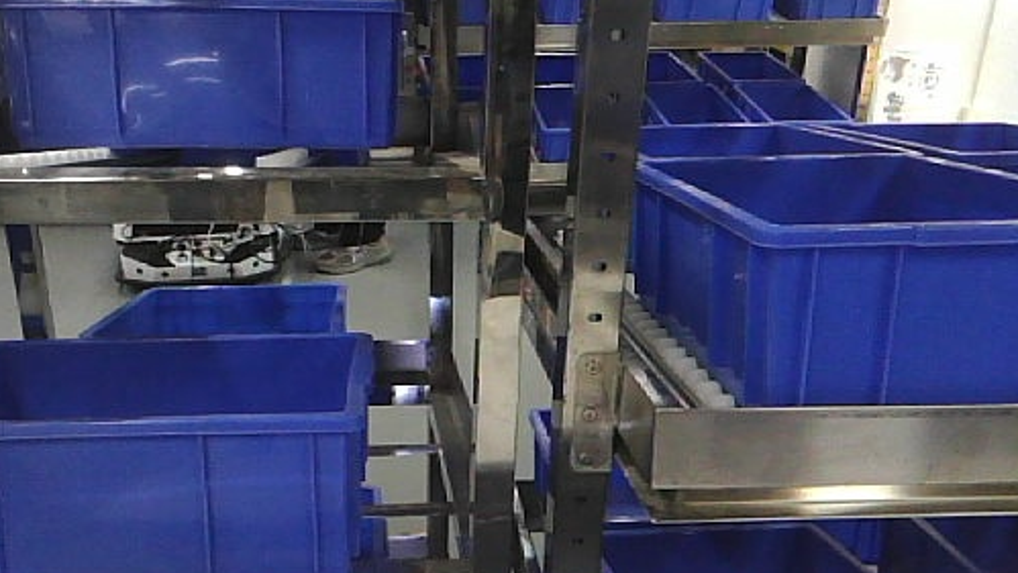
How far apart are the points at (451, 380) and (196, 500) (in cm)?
77.9
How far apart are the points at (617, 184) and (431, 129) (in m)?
0.742
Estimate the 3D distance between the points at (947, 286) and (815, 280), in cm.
10.8
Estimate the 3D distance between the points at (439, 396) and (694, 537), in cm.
46.3
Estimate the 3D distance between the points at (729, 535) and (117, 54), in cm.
103.5
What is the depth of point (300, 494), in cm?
93.8
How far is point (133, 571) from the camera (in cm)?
95.3
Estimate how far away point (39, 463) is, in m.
0.927
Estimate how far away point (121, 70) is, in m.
1.180
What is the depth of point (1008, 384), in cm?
82.5
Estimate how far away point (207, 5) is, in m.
1.172
